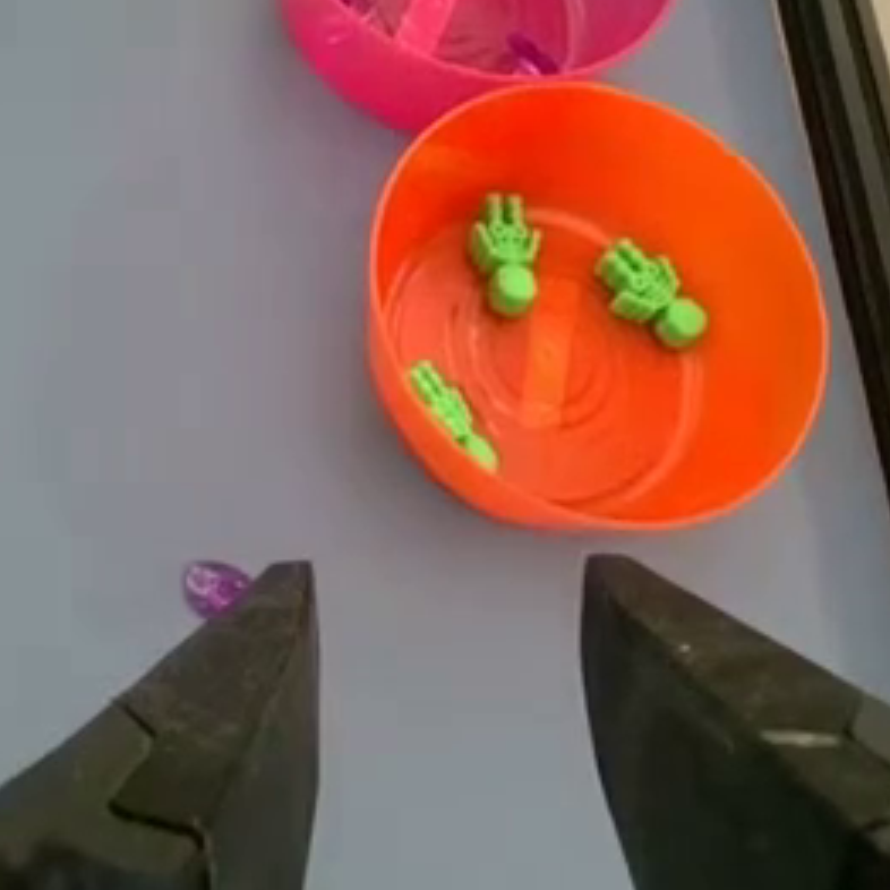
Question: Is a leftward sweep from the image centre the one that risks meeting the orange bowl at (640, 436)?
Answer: no

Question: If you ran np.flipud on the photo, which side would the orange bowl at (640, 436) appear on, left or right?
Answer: right

